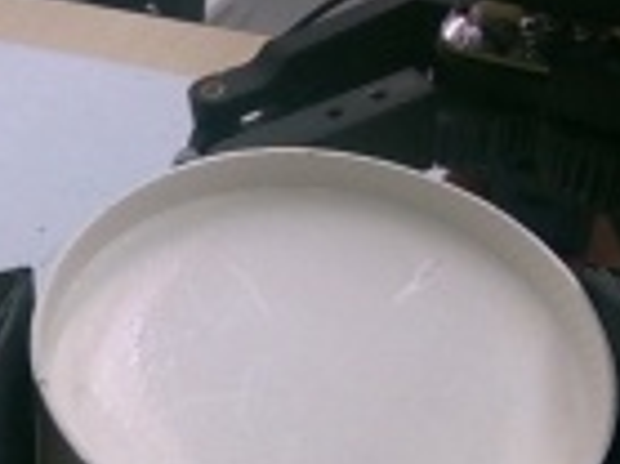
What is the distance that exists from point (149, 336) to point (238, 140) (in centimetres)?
9.8

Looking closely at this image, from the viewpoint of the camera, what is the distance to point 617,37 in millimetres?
188

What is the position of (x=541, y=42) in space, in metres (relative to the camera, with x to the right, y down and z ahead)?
(0.043, -0.035, 0.192)

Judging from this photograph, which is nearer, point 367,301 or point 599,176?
point 367,301

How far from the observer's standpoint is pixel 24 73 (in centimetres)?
50.2

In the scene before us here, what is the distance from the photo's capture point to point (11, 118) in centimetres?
46.1

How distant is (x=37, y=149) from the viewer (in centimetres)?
44.0

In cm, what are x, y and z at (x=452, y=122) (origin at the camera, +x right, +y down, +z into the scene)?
(2.7, -2.1, 19.7)

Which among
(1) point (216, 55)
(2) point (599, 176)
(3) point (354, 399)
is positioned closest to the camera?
(3) point (354, 399)

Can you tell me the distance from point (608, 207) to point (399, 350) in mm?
102

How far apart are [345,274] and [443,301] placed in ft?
0.035

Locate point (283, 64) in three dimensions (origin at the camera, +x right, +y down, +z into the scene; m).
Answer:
(-0.006, -0.034, 0.203)

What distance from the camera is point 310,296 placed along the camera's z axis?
0.331 ft

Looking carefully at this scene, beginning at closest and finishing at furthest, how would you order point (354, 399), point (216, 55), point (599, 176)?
point (354, 399) → point (599, 176) → point (216, 55)

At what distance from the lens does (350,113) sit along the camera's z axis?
19.1 cm

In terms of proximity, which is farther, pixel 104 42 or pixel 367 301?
pixel 104 42

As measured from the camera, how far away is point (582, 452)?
0.089 metres

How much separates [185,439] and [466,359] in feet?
0.096

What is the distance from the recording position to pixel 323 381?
9.3cm

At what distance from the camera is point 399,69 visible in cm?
21.3

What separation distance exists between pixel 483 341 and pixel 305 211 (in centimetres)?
2.7

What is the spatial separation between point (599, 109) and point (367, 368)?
10.8 cm
